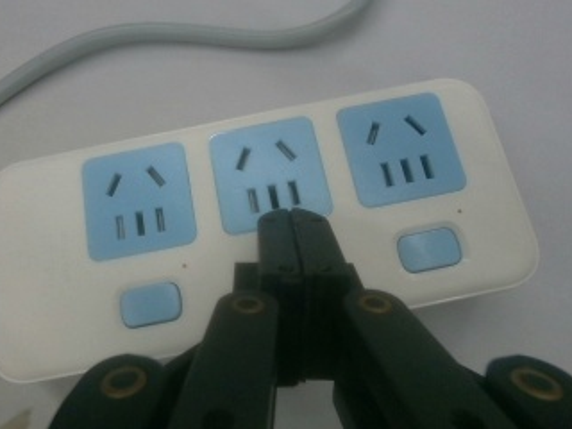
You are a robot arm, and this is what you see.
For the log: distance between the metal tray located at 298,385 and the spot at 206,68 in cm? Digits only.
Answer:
no metal tray in view
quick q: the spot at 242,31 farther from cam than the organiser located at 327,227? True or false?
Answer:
organiser not found
